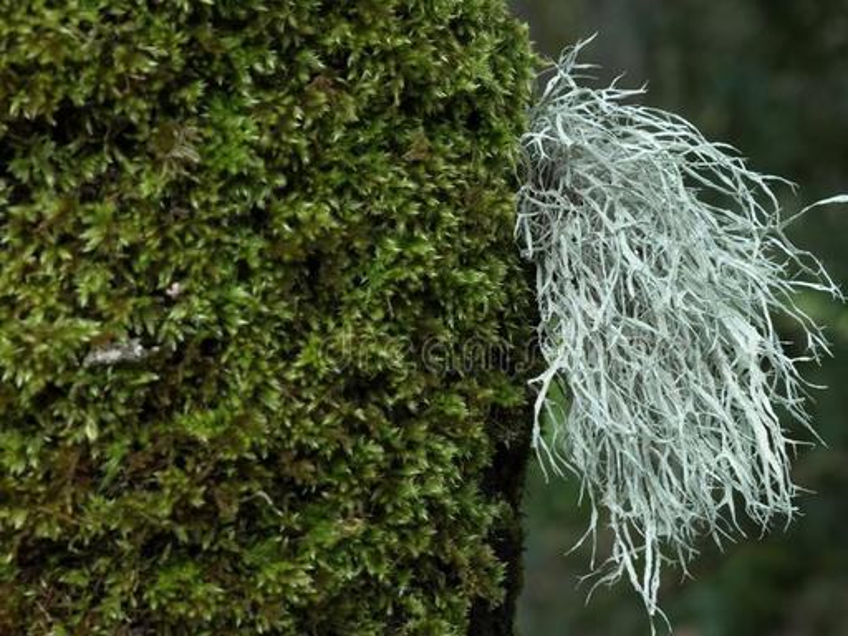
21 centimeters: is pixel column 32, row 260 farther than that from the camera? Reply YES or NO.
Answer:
YES.
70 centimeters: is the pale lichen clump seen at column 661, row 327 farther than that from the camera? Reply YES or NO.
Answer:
NO.
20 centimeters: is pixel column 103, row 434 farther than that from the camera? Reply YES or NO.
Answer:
YES.
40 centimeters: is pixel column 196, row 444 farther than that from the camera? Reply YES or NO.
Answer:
NO.
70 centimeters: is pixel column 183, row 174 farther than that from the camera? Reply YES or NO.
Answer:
NO.
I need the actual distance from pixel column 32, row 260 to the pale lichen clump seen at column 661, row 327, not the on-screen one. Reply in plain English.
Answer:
approx 11.0 centimeters
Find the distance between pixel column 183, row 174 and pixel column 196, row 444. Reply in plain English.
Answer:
Looks like 4.4 centimeters.
